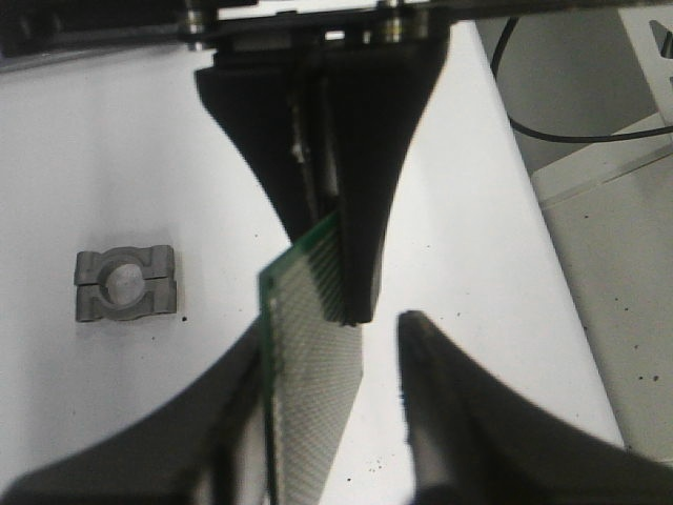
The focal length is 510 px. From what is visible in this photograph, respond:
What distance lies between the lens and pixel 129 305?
0.907ft

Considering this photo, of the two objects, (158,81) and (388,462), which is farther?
(158,81)

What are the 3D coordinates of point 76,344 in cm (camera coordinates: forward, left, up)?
(28.3, 14.2, -6.3)

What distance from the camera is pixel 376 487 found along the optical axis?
261 mm

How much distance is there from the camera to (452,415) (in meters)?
0.084

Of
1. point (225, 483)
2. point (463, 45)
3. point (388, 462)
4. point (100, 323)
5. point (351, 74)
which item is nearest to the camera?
point (225, 483)

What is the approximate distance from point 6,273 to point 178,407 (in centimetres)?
26.9

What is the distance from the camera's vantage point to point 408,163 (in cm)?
31.0

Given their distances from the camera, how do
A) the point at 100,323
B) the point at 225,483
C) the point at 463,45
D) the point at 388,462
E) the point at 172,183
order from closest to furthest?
the point at 225,483 < the point at 388,462 < the point at 100,323 < the point at 172,183 < the point at 463,45

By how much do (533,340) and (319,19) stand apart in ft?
0.771

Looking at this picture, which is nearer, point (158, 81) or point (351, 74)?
point (351, 74)

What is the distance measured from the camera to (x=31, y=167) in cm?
31.4

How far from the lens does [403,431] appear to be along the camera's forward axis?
0.268 m

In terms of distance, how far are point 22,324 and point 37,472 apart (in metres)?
0.264

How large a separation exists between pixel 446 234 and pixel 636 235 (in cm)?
40.3

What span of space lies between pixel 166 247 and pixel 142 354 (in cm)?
5.8

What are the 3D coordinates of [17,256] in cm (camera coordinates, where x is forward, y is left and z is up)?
(29.8, 18.3, -1.5)

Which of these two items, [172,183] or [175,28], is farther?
[172,183]

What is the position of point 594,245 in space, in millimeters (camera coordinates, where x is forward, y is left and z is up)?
(649, -321, -21)

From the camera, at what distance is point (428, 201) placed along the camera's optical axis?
30.3 centimetres

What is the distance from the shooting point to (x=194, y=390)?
8.7cm

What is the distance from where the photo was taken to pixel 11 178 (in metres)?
0.312

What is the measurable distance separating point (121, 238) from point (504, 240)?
0.220 m
